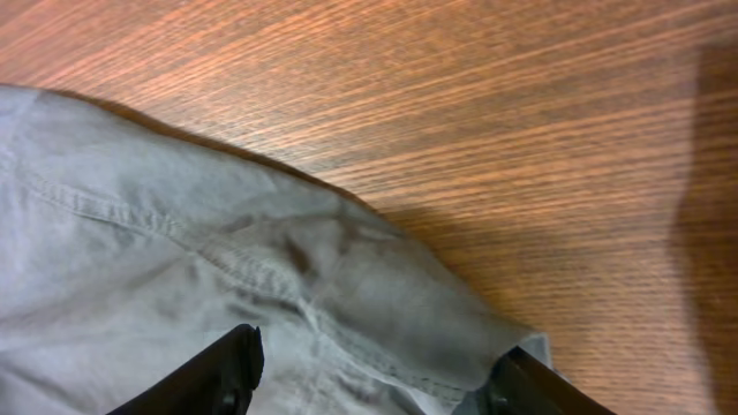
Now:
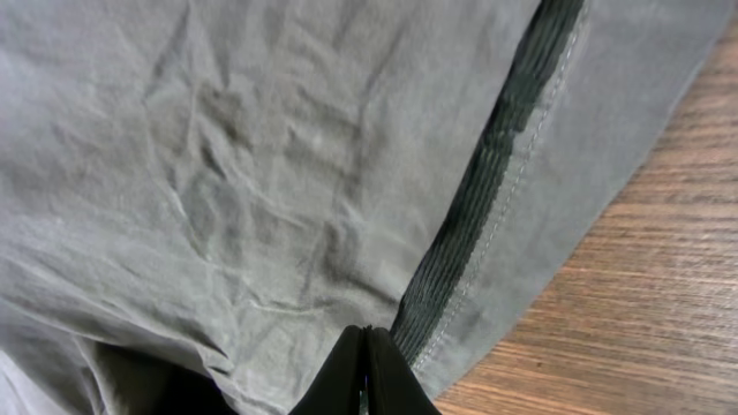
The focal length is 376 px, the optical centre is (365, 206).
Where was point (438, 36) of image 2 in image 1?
out of view
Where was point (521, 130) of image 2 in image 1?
out of view
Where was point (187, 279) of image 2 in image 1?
out of view
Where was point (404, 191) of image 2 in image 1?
out of view
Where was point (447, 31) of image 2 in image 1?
out of view
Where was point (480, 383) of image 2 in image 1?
out of view
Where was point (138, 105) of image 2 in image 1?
out of view
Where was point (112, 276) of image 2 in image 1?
out of view
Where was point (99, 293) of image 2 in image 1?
out of view
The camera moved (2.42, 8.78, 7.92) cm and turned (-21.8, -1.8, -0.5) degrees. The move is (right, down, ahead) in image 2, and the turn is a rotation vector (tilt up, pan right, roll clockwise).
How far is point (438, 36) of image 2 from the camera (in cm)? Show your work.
In image 1: out of view, so can't triangulate
Depth by eye ≈ 8.6 cm
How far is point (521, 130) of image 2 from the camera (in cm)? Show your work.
In image 1: out of view, so can't triangulate
Depth by eye ≈ 8.7 cm
